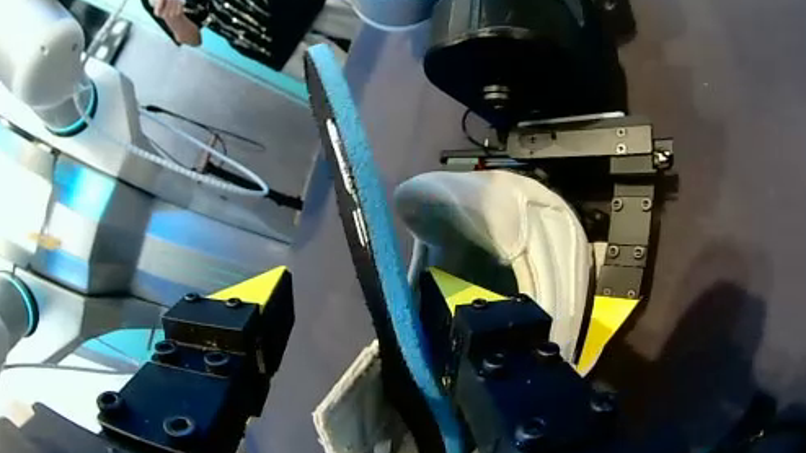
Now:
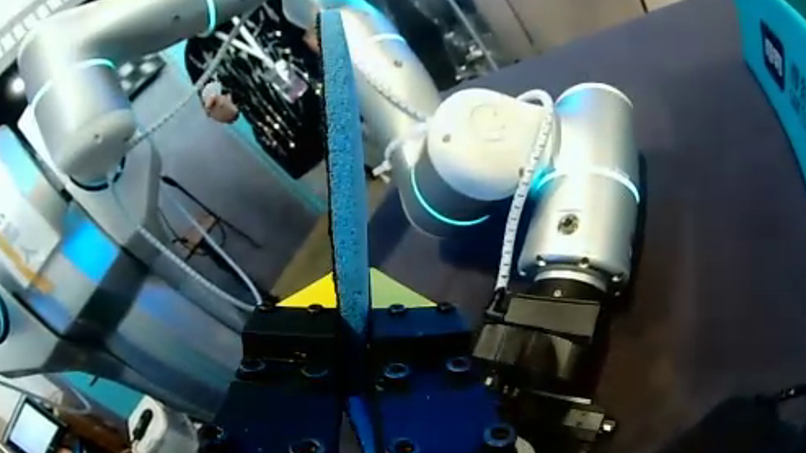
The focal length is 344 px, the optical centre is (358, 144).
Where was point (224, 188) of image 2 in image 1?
[222, 113]
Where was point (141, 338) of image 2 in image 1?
[167, 270]
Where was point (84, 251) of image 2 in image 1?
[80, 195]
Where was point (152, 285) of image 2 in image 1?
[162, 212]
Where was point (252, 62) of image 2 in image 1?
out of view
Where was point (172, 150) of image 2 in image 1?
[165, 100]
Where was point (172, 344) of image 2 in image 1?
[195, 264]
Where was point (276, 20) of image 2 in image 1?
out of view
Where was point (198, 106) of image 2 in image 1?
[176, 49]
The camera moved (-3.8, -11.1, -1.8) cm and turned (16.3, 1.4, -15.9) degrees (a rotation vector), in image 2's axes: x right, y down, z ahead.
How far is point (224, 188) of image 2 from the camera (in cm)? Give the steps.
Same point in image 1: (222, 113)
Lens distortion: too large to triangulate
Estimated depth ≈ 218.0 cm
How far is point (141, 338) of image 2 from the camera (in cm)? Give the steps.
Same point in image 1: (167, 270)
Lens distortion: too large to triangulate
Estimated depth ≈ 50.5 cm
